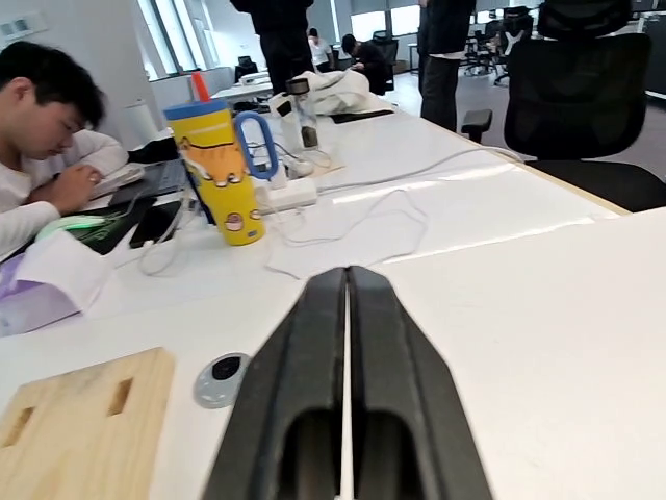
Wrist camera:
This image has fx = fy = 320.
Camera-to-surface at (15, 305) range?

39.9 centimeters

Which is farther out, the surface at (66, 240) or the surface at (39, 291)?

The surface at (66, 240)

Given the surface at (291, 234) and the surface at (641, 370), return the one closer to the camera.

The surface at (641, 370)

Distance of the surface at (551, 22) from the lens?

118.6 centimeters

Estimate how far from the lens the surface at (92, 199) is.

84.3 centimeters

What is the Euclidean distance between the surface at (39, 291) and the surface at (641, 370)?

63.9 centimeters

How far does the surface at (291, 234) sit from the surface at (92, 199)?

66.7 centimeters

